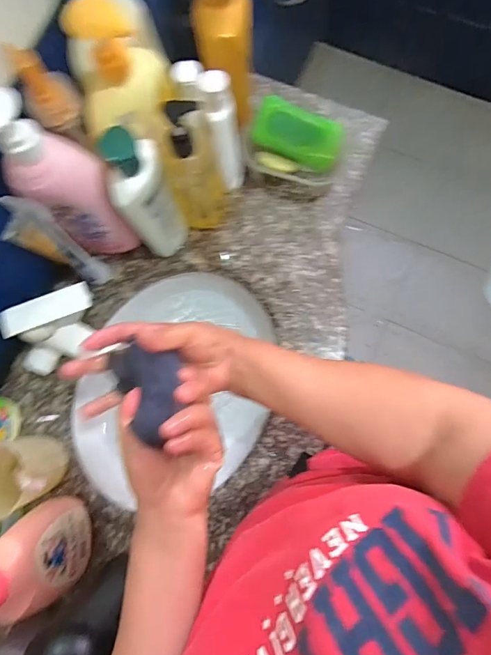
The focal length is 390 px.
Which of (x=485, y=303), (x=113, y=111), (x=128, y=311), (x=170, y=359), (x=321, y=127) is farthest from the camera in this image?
(x=485, y=303)

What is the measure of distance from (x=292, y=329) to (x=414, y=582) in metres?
0.391

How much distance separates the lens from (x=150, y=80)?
1.347 feet

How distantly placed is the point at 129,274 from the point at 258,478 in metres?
0.351

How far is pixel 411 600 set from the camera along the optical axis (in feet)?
0.601

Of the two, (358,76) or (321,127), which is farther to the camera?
(358,76)

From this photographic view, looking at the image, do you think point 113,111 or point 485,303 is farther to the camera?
point 485,303

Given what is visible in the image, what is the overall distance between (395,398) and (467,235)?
1.435 m

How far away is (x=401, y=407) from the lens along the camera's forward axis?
0.309m

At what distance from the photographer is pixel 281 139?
0.552 m

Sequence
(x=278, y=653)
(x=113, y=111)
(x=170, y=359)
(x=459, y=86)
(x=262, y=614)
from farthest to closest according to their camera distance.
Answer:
(x=459, y=86) > (x=113, y=111) > (x=170, y=359) > (x=262, y=614) > (x=278, y=653)

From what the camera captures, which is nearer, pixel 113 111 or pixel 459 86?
pixel 113 111

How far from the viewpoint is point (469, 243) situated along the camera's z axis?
4.882 feet

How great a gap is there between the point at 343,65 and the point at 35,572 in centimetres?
174.9

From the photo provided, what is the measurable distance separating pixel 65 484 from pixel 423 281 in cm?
121.4

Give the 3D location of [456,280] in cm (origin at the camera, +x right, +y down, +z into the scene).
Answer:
(68.3, -15.2, 127.4)

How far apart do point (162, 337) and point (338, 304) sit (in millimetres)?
292

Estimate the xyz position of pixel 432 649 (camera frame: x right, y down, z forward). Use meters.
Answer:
(0.078, 0.135, 0.165)

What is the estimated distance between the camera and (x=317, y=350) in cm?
54.8

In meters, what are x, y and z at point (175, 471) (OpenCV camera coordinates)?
(-0.061, 0.127, 0.348)

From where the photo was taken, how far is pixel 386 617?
0.186 metres

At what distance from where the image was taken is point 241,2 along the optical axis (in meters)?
0.434

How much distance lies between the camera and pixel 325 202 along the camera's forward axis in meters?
0.591
